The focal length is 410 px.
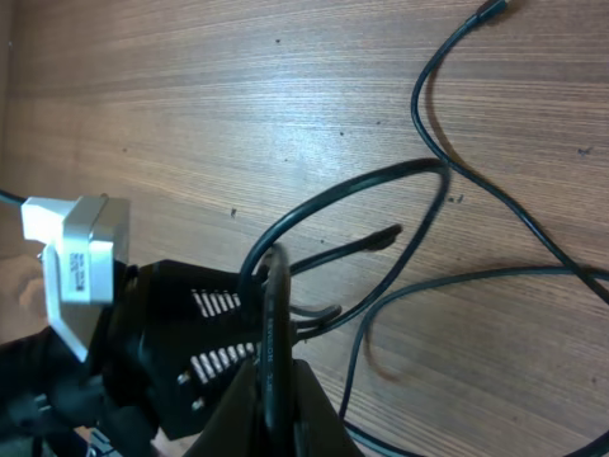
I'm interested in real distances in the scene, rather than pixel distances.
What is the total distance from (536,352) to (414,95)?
0.713ft

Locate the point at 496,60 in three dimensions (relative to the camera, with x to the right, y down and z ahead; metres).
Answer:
(0.143, -0.126, 0.316)

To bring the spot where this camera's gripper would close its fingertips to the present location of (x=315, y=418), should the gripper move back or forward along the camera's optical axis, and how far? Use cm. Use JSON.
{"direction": "back", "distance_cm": 2.9}

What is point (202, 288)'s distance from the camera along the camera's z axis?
0.763ft

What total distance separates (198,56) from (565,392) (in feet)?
1.554

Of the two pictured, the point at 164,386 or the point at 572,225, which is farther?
the point at 572,225

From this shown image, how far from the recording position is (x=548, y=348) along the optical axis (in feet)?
0.998

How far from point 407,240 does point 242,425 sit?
308 mm

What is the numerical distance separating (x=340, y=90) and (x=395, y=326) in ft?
0.713

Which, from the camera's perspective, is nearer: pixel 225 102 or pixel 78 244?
pixel 78 244

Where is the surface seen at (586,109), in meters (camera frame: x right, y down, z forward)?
(0.191, -0.081, 0.290)

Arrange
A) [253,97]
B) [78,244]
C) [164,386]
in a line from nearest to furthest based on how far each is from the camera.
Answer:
[78,244]
[164,386]
[253,97]

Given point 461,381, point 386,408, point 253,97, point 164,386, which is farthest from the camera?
point 253,97

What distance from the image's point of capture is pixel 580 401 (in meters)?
0.296

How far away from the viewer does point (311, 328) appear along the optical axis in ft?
1.272

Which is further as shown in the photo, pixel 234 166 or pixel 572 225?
pixel 234 166

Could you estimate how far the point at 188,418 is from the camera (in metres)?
0.209

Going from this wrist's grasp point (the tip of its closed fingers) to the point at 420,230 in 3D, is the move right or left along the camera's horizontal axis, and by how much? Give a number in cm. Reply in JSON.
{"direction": "right", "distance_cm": 10.2}

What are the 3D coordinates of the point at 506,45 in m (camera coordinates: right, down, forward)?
(0.149, -0.136, 0.313)

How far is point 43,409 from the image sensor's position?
200 millimetres

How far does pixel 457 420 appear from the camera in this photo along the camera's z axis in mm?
337

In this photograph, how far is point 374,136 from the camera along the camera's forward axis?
0.366m

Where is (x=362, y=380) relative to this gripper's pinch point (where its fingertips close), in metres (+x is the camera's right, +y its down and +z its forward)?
(0.058, 0.103, 0.284)

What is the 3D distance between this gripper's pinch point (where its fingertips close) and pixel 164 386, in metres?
0.129

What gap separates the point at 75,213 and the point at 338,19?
30.6 centimetres

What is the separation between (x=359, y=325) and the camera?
14.88 inches

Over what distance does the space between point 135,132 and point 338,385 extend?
1.325ft
